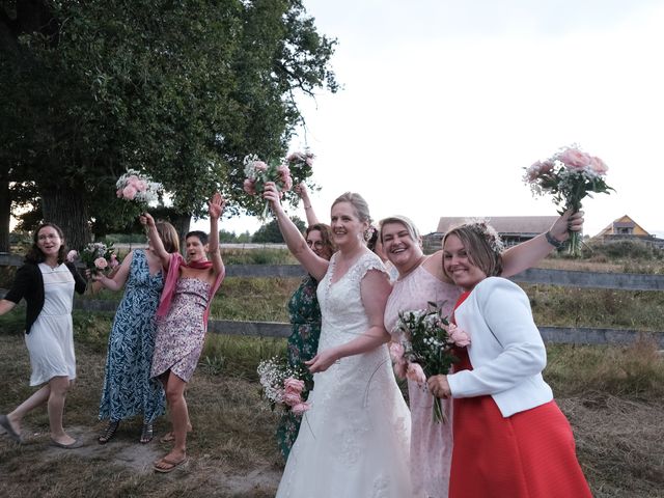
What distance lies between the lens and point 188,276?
16.5 feet

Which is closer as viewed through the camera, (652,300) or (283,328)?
(283,328)

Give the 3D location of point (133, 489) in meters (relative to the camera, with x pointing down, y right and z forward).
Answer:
(1.88, -1.56, 4.10)

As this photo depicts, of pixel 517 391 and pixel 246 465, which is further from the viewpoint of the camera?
pixel 246 465

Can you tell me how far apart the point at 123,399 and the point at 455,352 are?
3770 millimetres

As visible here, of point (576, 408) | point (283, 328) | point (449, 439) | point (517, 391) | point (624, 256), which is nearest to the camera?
point (517, 391)

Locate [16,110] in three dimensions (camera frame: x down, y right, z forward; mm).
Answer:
(-2476, -5648, 9352)

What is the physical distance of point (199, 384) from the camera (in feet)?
21.3

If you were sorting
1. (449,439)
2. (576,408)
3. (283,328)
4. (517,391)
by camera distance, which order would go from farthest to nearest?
(283,328) → (576,408) → (449,439) → (517,391)

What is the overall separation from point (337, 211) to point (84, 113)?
739 centimetres

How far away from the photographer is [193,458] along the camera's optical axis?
15.2 feet

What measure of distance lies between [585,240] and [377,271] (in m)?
1.31

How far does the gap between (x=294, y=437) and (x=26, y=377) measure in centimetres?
481

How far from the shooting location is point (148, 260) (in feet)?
17.2

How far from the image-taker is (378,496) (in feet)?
10.3

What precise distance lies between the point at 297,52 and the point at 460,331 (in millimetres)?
16445

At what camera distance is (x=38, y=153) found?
1011cm

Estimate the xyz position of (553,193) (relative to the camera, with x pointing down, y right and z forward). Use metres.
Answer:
(-0.31, 1.25, 2.96)

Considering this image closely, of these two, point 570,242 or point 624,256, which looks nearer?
point 570,242

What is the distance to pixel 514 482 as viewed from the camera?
213 centimetres

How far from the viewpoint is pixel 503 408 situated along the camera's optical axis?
2250 millimetres

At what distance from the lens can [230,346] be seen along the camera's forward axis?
725cm

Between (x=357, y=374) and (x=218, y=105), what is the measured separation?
8649mm
